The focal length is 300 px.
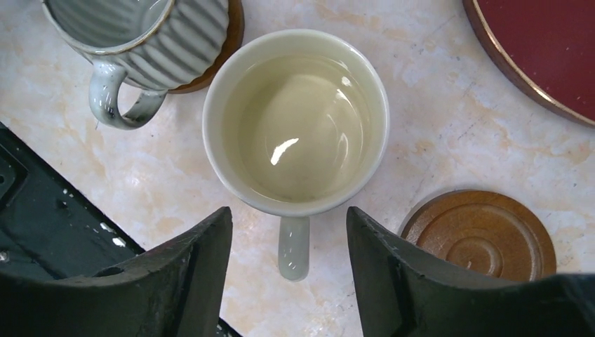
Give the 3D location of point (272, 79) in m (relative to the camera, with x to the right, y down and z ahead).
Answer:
(-0.014, -0.049, 0.163)

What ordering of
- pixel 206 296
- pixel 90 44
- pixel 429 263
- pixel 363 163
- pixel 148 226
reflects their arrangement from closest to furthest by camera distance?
pixel 429 263 < pixel 206 296 < pixel 363 163 < pixel 90 44 < pixel 148 226

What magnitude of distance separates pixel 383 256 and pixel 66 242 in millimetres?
278

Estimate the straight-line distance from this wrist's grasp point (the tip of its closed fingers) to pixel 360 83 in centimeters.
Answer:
7.3

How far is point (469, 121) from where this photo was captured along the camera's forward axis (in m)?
0.228

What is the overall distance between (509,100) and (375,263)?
20.5 cm

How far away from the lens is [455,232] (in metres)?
0.223

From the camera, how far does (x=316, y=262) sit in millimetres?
239

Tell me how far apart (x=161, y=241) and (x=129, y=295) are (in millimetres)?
217

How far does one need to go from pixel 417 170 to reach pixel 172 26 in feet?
0.626

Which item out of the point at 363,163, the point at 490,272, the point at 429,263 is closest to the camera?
the point at 429,263

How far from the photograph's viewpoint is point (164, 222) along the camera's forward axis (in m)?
0.250

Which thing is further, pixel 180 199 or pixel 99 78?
pixel 180 199

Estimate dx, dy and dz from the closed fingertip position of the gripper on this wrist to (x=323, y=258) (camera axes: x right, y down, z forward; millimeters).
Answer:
(24, 49, 90)

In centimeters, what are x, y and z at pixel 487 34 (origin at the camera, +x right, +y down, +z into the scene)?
(12.8, -9.2, 20.2)

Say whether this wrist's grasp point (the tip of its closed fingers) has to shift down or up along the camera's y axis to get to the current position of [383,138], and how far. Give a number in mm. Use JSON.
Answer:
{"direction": "up", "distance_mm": 35}

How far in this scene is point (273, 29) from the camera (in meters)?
0.240

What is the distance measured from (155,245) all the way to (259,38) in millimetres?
192

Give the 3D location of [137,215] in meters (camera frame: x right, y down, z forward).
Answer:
(-0.134, 0.038, 0.252)

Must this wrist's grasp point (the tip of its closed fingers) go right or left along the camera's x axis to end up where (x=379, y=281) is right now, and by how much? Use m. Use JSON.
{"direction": "right", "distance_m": 0.028}

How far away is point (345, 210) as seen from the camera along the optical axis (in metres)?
0.237

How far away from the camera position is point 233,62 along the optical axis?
0.144 m

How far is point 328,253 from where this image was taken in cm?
23.8

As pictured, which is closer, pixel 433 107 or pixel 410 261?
pixel 410 261

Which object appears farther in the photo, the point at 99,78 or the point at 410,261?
the point at 99,78

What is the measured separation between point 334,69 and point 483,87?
14.2 centimetres

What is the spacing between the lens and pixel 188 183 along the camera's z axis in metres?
0.247
